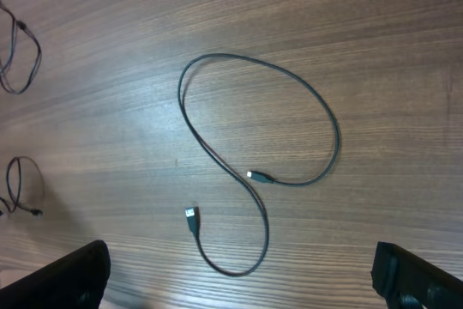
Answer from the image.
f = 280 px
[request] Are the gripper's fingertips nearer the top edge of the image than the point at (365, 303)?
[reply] Yes
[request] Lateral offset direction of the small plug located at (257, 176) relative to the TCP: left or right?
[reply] Right
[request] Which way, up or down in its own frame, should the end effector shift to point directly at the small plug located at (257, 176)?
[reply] Down
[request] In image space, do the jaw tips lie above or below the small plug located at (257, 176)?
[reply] Below
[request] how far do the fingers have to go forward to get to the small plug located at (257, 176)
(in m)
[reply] Approx. 0.282m
